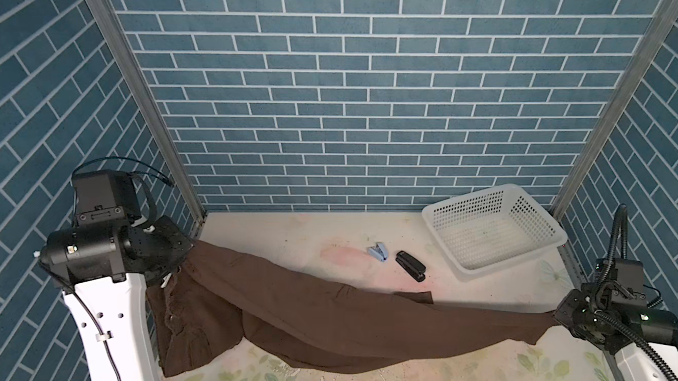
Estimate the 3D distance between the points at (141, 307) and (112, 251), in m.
0.072
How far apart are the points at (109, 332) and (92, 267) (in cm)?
6.9
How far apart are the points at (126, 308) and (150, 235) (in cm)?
15.7
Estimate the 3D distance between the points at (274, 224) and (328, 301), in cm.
35.5
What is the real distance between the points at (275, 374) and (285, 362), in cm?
3.5
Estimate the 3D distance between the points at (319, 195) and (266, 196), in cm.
17.2
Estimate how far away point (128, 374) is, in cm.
38.1
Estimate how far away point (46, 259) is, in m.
0.378
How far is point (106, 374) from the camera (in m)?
0.376
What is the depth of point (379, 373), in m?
0.896
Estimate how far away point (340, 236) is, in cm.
115.9
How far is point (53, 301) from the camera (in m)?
0.681
